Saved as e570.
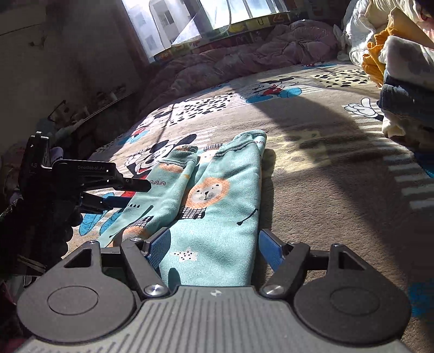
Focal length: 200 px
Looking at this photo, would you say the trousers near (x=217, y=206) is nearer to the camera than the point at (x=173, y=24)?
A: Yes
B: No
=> A
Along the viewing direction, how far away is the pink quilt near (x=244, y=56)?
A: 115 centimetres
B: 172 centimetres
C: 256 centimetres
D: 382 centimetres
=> A
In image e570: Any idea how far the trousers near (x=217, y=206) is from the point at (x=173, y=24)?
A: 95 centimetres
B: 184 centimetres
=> B
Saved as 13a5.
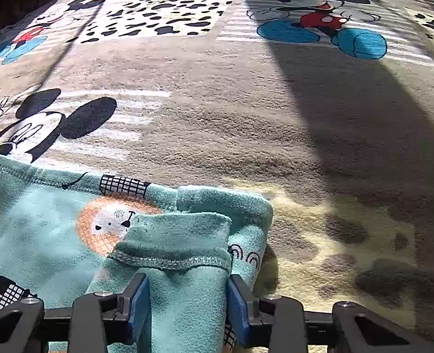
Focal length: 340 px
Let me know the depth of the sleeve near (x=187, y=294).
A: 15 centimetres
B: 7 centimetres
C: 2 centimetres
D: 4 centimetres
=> A
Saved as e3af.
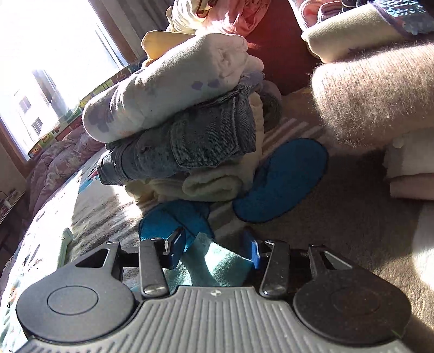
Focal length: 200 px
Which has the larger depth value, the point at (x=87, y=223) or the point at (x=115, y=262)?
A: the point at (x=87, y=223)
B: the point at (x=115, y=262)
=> A
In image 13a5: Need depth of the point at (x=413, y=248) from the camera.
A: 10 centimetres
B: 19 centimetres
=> B
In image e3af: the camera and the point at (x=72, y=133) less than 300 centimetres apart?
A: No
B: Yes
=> B
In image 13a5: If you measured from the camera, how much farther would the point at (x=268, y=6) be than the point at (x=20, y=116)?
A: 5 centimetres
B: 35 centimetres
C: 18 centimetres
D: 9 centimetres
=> C
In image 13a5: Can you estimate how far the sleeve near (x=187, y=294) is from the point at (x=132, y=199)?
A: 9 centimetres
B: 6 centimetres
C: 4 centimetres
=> A
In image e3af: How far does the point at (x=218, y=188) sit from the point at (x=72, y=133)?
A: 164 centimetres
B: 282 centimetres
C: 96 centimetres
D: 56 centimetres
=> A
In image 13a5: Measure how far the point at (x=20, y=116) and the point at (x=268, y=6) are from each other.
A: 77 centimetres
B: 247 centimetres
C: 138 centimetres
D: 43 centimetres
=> D
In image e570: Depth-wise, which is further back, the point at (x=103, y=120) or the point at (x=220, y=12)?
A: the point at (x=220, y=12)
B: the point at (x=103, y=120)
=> B
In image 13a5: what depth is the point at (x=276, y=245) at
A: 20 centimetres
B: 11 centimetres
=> A
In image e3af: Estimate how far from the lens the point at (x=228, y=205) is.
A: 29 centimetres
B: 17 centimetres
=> B
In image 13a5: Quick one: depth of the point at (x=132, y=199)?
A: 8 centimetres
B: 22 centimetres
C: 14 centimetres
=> B
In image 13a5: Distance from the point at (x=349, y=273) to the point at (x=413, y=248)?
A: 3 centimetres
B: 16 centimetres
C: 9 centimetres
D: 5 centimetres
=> D
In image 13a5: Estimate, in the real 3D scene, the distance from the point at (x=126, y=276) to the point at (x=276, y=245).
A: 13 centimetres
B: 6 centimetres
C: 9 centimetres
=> C
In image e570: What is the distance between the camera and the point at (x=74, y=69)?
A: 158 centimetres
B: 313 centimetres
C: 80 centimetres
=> A
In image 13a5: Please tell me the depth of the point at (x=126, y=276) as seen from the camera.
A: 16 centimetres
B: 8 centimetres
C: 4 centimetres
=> A
